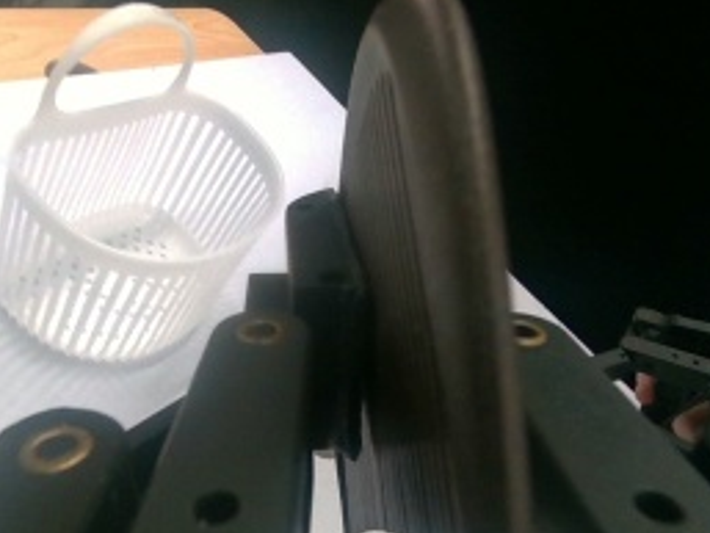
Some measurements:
Query: What gripper opening do I need for the white slotted basket at column 145, row 178 in m? Digits only.
Result: 0.10
Query: How long is it, the white slotted basket at column 145, row 178 in m? Digits only.
Result: 0.15
Query: From where this photo was taken, how far away is the handle at column 133, row 17 in m? Digits only.
Result: 0.25
Query: Say how far the white slotted basket at column 145, row 178 is from the handle at column 133, row 17. In m, please. Digits only.
Result: 0.12
